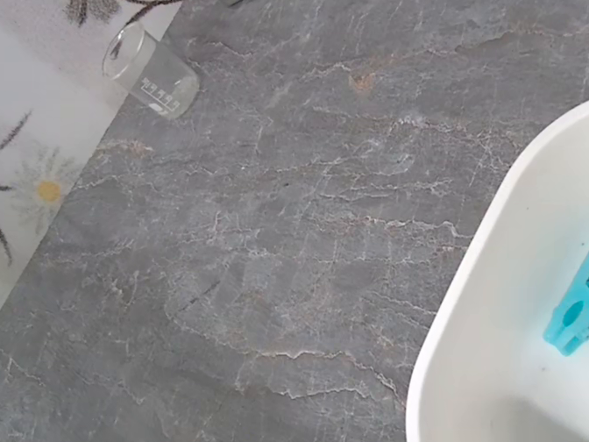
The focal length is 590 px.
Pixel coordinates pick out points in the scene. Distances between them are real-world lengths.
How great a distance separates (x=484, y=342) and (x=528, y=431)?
1.74 inches

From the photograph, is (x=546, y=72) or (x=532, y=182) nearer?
(x=532, y=182)

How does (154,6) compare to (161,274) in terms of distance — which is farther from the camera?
(154,6)

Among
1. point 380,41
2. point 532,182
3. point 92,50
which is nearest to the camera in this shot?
point 532,182

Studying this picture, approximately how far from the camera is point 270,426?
33.2 cm

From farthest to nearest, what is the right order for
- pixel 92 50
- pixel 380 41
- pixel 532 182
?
1. pixel 92 50
2. pixel 380 41
3. pixel 532 182

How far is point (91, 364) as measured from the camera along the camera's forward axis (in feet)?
1.547

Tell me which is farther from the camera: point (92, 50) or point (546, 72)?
point (92, 50)

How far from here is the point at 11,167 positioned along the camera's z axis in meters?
0.618

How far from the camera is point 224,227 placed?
1.416ft

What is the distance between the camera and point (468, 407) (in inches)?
8.90

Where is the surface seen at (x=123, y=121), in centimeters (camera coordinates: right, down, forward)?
(-15.5, -8.3, 59.7)

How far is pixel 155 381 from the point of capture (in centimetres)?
41.4

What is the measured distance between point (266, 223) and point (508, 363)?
205 mm

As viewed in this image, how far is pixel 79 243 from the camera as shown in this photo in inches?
22.00

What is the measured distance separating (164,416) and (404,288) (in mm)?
186

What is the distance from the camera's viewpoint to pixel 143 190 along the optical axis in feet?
1.719

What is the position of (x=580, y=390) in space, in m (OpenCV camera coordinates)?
(0.119, 0.065, 0.227)

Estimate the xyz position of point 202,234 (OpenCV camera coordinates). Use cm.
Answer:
(-6.3, 1.1, 44.6)

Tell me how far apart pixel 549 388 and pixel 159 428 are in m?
0.257

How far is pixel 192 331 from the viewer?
0.410m

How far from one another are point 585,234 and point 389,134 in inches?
5.76

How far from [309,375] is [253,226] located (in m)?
0.118
